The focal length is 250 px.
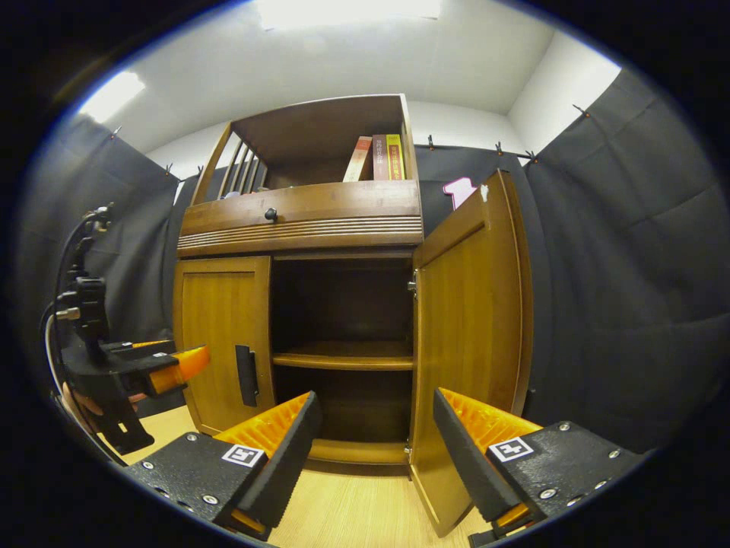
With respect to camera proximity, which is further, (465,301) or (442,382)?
(442,382)

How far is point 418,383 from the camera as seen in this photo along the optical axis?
35.6 cm

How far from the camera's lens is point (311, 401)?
0.125 meters

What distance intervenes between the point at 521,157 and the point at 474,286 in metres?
1.398

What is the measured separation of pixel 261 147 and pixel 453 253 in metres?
0.907

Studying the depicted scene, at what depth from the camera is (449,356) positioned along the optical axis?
241 mm

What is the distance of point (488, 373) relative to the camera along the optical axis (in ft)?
0.492

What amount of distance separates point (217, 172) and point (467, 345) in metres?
1.465

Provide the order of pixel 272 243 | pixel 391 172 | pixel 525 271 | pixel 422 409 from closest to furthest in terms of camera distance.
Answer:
pixel 525 271
pixel 422 409
pixel 272 243
pixel 391 172

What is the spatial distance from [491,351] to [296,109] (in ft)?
2.786

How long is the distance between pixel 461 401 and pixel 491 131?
7.331 feet

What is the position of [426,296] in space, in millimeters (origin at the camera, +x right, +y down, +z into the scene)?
(91, 37, 347)

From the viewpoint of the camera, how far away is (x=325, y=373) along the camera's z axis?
75.5cm

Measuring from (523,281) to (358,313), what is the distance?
67.5 centimetres

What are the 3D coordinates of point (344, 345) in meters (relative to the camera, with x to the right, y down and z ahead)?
(-0.053, 0.210, 0.607)

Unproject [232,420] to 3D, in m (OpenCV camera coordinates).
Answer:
(-0.303, 0.374, 0.395)

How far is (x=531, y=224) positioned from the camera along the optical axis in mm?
908

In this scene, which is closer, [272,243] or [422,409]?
[422,409]

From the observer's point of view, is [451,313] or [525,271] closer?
[525,271]

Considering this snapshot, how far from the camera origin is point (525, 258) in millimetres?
122

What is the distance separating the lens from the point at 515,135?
148.3 cm

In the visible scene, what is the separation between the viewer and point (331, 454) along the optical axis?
1.351 feet

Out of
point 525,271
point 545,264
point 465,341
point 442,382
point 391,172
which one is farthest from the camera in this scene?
point 545,264
